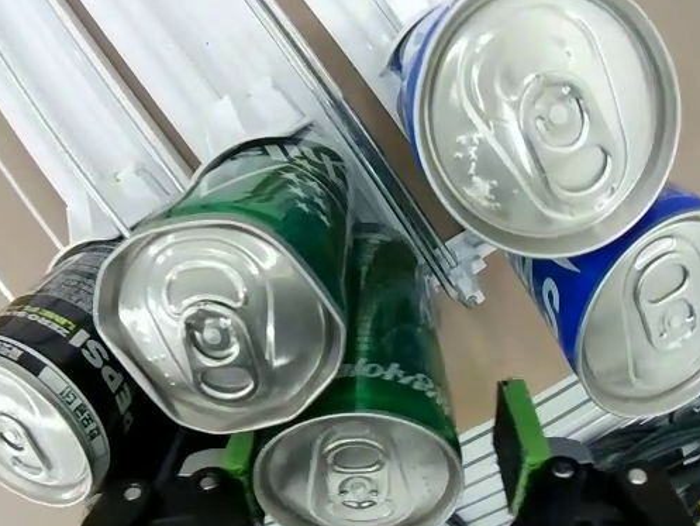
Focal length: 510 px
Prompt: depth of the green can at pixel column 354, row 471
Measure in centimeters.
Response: 11.0 cm or so.

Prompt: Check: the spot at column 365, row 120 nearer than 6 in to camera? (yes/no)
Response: No

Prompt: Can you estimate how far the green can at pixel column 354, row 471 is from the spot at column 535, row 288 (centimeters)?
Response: They're about 6.4 cm apart.

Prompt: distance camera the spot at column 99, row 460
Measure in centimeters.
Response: Roughly 11.6 cm from the viewpoint.

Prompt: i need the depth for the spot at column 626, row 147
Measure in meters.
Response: Looks like 0.081 m.

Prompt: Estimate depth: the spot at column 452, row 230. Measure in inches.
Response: Close to 9.2 in.

